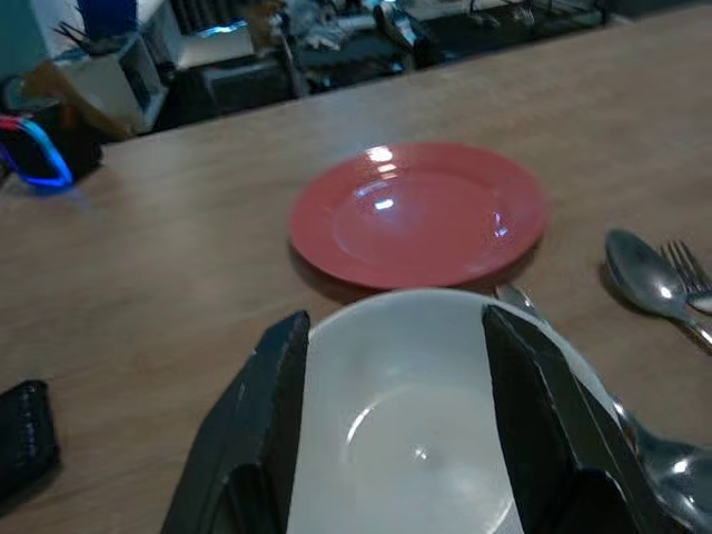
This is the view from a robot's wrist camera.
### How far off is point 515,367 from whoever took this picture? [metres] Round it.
0.09 metres

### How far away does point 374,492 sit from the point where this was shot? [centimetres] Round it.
22 centimetres

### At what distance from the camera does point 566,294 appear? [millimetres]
301 millimetres

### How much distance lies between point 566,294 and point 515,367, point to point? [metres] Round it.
0.24 metres

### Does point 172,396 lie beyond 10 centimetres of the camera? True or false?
true

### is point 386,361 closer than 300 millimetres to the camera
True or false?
true

